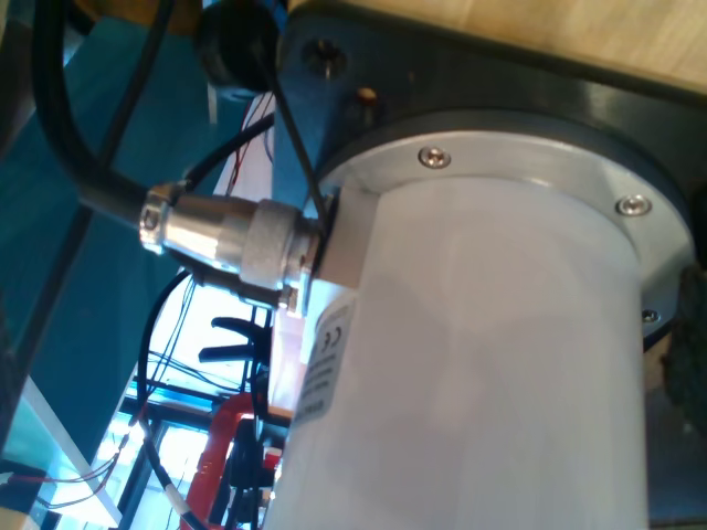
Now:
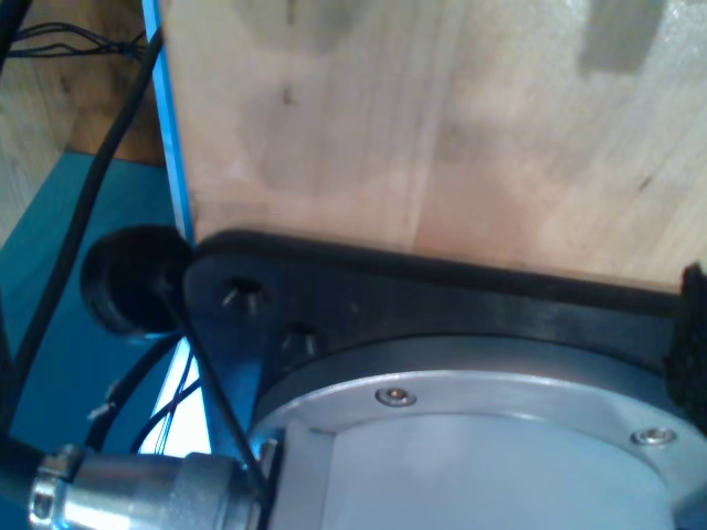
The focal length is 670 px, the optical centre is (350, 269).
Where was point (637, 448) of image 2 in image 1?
[620, 219]
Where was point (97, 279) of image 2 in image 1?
[209, 35]
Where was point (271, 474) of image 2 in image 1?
[327, 216]
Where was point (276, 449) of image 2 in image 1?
[333, 202]
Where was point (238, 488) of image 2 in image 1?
[301, 227]
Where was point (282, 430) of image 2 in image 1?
[338, 188]
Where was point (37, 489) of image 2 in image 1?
[147, 207]
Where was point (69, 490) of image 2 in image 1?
[170, 213]
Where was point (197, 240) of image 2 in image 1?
[290, 7]
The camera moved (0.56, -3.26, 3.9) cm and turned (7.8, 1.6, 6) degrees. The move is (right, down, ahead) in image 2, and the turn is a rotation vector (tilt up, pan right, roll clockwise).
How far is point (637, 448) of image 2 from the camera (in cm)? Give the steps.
Match in image 1: (620, 219)
Lens distortion: small
Corrected for the turn = (620, 219) rotated by (-7.8, -1.6, -6) degrees = (596, 284)
Shift in y = 284 - 448 = -164 px
Pixels from centre = 284 - 269 = 15 px
Depth = (focal length * move down - pixels from centre * move ahead) / shift = (670 * (-3.26) - 15 * 3.9) / (-164) = (-2184.2 - 58.5) / (-164) = -2242.7 / (-164) = 13.7 cm
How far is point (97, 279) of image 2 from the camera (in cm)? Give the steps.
Match in image 1: (209, 35)
Lens distortion: small
Corrected for the turn = (209, 35) rotated by (-7.8, -1.6, -6) degrees = (176, 148)
Shift in y = 148 - 279 = -131 px
Pixels from centre = 148 - 269 = -121 px
Depth = (focal length * move down - pixels from centre * move ahead) / shift = (670 * (-3.26) - (-121) * 3.9) / (-131) = (-2184.2 - (-471.9)) / (-131) = -1712.3 / (-131) = 13.1 cm
